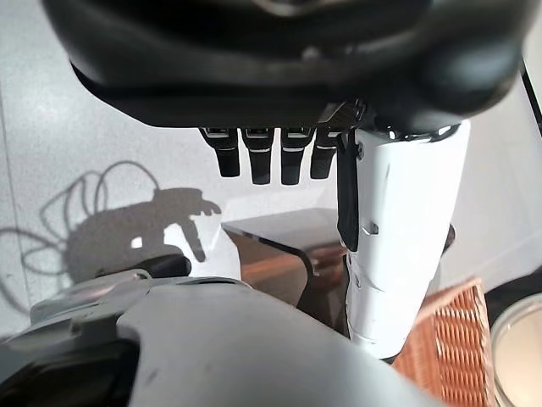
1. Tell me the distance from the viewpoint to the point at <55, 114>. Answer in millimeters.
571 millimeters
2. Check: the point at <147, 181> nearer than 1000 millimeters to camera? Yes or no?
Yes
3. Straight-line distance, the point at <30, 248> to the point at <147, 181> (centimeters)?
26.1 centimeters
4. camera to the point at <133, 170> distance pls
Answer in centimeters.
62.3 centimeters
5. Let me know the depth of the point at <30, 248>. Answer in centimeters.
55.9 centimeters
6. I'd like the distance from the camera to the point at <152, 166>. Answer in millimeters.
633 millimeters
